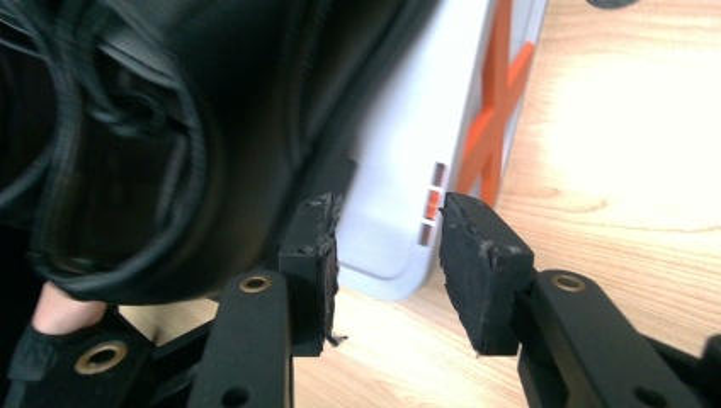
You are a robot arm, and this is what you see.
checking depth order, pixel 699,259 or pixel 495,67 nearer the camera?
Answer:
pixel 495,67
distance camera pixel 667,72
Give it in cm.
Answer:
25.1
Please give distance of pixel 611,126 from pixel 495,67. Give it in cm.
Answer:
14.1
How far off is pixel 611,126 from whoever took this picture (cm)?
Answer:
27.0
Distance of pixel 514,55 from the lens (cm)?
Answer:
25.9
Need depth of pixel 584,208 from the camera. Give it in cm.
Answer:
28.0
